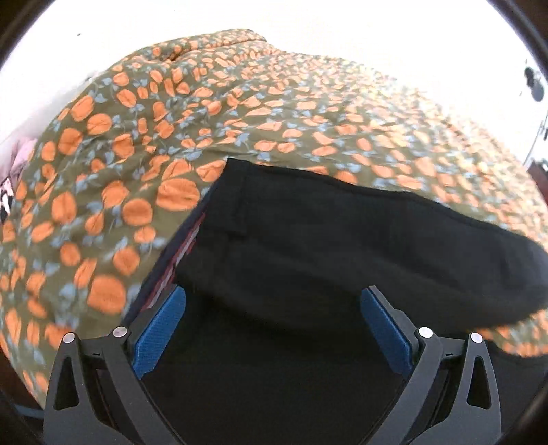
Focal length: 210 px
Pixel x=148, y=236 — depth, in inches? Somewhere near 8.0 in.
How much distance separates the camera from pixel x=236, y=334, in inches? Estimated at 5.8 in.
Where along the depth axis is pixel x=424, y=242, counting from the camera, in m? Its depth is about 0.204 m.
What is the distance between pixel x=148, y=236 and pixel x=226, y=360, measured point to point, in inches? That's roughly 6.0 in.
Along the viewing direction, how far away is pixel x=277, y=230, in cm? Its depth is about 20.7 cm.
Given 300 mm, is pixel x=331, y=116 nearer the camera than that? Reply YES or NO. NO
